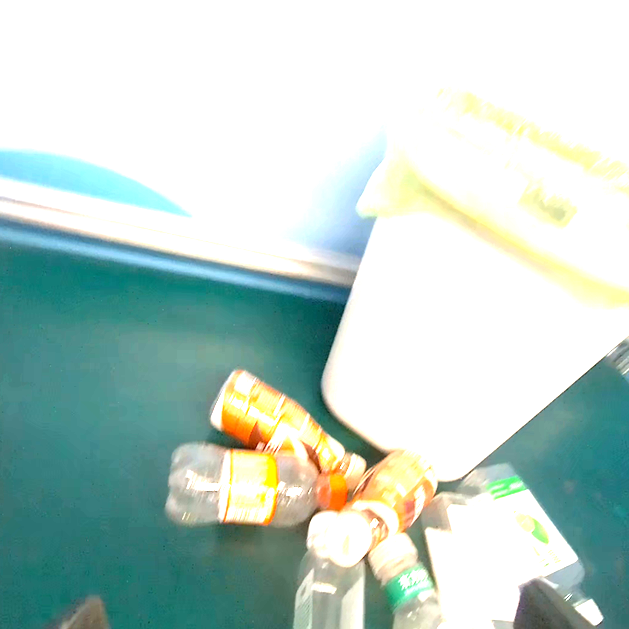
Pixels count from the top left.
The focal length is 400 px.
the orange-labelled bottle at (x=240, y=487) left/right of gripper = Left
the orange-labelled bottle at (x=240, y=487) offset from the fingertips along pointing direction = 19.2 cm
